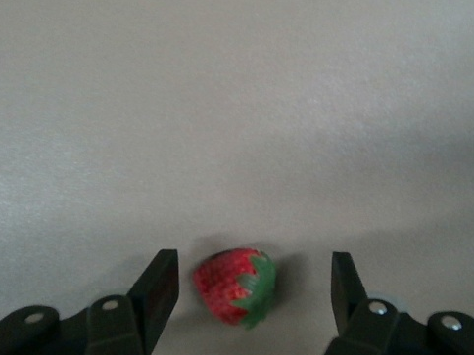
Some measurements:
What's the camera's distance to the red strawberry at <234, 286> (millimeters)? 152 millimeters, roughly.
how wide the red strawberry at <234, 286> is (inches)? Around 1.3 inches, I'd say.
